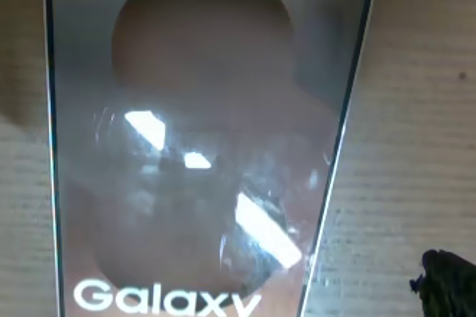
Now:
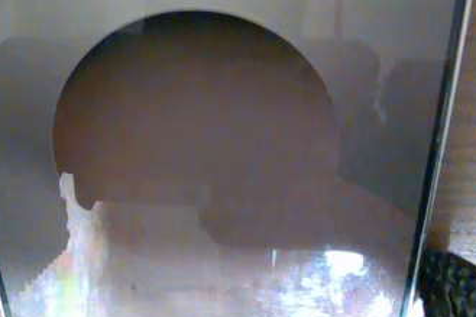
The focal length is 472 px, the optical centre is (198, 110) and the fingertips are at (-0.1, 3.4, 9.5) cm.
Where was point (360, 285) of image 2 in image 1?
[301, 165]
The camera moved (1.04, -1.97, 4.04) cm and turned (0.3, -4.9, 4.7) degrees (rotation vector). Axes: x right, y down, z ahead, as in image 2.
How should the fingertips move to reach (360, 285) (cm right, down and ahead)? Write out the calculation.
Match in image 1: (301, 165)
Lens distortion: small
Without the rotation = (301, 165) rotated by (-0.3, 4.9, -4.7) degrees = (349, 158)
Disparity in y = 158 - 285 = -127 px
Pixels from centre = 158 - 110 = 48 px
Depth = (focal length × move down - pixels from centre × move ahead) / disparity = (472 × (-1.97) - 48 × 4.04) / (-127) = (-929.84 - 193.92) / (-127) = -1123.76 / (-127) = 8.8 cm
Right of the camera = (x - centre x) × depth / focal length = (360 - 198) × 8.8 / 472 = 3.0 cm
Down from the camera = (y - centre y) × depth / focal length = (285 - 110) × 8.8 / 472 = 3.3 cm
Offset = (right, down, depth) - fingertips = (3.0, 3.3, 8.8) - (-0.1, 3.4, 9.5) = (3.1, -0.1, -0.7) cm
Between the fingers? maybe
